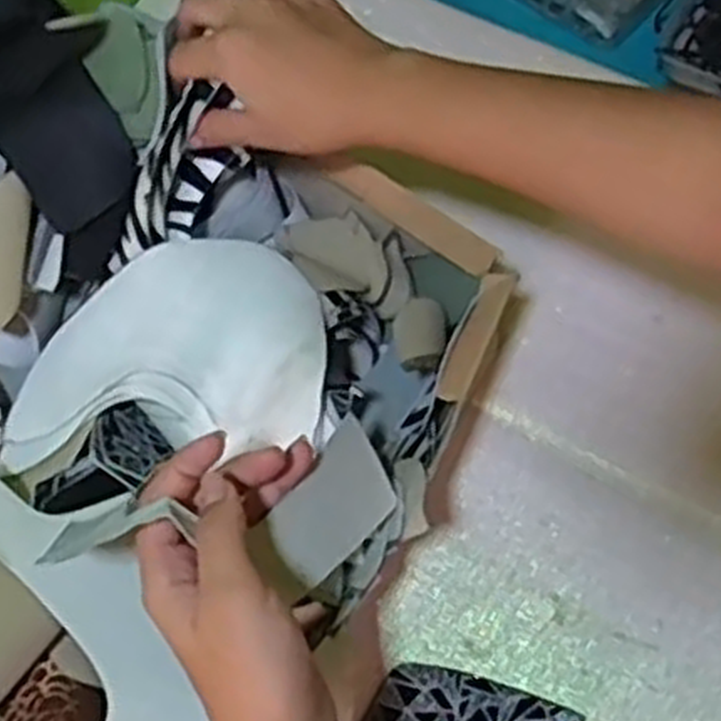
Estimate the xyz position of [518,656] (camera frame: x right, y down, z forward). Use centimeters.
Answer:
(8.7, 16.2, 57.7)

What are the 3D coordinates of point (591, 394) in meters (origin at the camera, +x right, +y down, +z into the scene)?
(0.138, 0.021, 0.626)

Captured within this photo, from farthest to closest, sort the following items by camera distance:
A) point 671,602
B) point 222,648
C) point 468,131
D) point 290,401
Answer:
1. point 671,602
2. point 290,401
3. point 468,131
4. point 222,648

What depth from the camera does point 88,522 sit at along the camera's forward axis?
0.518 meters

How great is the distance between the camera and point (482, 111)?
453 millimetres

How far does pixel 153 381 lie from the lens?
1.757 feet

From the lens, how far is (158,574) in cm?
40.6

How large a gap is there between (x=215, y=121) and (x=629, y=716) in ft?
1.241

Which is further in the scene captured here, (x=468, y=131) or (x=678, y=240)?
(x=468, y=131)

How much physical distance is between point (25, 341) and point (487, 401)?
26.1 cm

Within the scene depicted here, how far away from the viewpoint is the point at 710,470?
60.4cm

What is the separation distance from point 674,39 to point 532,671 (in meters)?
0.506

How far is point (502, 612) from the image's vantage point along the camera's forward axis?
0.586m

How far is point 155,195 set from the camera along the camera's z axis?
1.795 feet

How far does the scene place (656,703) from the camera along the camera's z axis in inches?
22.03

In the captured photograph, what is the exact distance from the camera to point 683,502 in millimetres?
599

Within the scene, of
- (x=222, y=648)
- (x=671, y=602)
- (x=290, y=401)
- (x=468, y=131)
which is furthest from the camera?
(x=671, y=602)

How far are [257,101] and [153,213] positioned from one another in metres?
0.089

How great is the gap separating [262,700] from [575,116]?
0.857ft

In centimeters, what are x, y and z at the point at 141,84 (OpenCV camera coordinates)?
(-11.5, -14.5, 56.3)

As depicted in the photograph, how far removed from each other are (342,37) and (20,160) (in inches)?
7.01

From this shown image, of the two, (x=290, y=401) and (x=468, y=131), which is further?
(x=290, y=401)

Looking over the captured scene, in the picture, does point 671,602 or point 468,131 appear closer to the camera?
point 468,131
